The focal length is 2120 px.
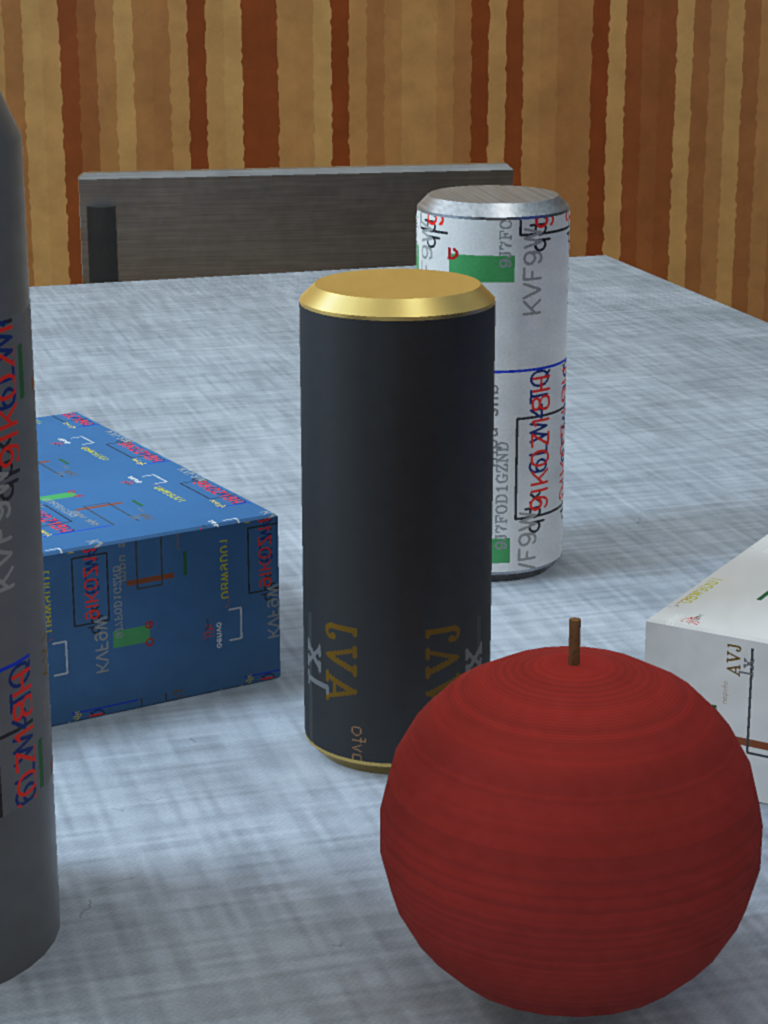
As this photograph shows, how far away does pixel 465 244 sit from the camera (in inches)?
28.13

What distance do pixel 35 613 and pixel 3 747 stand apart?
0.030 meters

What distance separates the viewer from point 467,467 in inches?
22.36

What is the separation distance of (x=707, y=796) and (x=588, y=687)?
0.109 ft

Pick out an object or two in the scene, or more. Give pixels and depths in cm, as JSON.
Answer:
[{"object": "can", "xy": [393, 500], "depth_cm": 56.3}]

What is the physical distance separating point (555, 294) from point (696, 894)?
33.2 centimetres

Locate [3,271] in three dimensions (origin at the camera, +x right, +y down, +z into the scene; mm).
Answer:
(-80, -50, 443)

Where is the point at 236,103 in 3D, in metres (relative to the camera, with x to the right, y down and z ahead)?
(-0.258, -0.713, 3.702)

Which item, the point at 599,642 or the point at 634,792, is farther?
the point at 599,642

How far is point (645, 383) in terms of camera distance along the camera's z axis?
1.046m

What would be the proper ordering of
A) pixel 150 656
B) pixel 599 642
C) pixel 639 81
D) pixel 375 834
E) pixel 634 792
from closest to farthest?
pixel 634 792
pixel 375 834
pixel 150 656
pixel 599 642
pixel 639 81

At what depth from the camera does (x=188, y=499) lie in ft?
2.164

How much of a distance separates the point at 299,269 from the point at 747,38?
78.81 inches

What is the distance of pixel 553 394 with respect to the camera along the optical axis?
2.420 feet

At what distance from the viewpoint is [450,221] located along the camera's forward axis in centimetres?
71.5

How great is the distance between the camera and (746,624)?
1.867ft

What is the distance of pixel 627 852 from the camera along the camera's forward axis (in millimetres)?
426

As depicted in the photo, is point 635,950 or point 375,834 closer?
point 635,950
